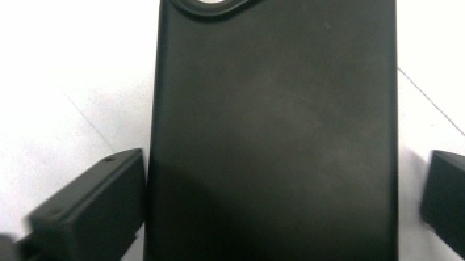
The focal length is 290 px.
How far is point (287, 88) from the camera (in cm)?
8.0
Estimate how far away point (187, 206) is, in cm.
8.1
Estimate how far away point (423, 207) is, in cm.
9.3
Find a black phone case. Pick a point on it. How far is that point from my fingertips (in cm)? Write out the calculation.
Where the fingertips would meet: at (279, 163), depth ≈ 11.2 cm
Black phone case: at (272, 226), depth ≈ 7.9 cm
Forward = object depth − fingertip depth = 7.9 − 11.2 = -3.3 cm
Right of the fingertips ≈ -0.4 cm
Down from the fingertips ≈ 1.6 cm
Distance = √(forward² + right² + down²) = √((-3.3)² + (-0.4)² + 1.6²) = 3.7 cm
